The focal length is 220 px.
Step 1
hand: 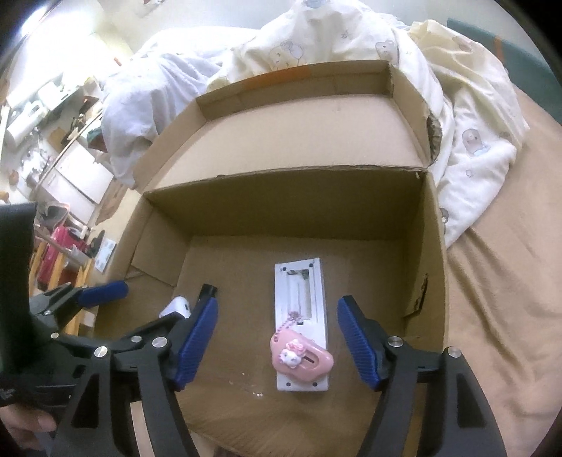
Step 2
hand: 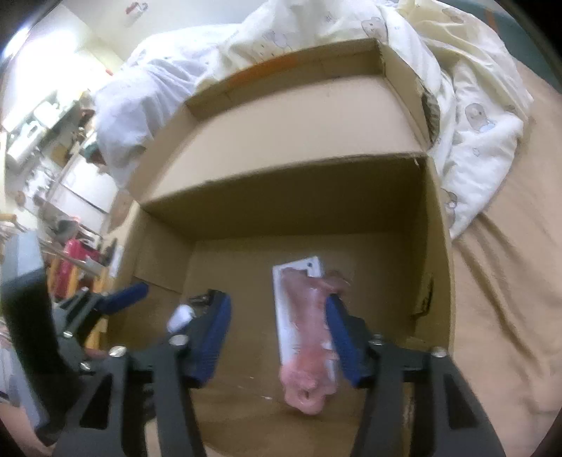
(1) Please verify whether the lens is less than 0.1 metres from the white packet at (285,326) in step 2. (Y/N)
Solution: N
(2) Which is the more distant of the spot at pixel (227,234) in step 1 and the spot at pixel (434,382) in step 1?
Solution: the spot at pixel (227,234) in step 1
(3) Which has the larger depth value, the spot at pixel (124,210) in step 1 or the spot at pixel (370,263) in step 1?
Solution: the spot at pixel (124,210) in step 1
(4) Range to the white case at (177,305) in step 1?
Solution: 0.217 metres
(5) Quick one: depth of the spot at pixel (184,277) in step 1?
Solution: 0.266 metres
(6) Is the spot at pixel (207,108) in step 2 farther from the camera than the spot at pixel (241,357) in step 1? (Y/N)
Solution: Y
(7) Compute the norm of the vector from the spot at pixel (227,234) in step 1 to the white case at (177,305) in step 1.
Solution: 0.107 metres
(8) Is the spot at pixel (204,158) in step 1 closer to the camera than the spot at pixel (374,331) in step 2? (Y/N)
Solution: N
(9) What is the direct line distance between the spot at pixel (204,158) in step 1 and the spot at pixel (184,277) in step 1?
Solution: 0.156 metres
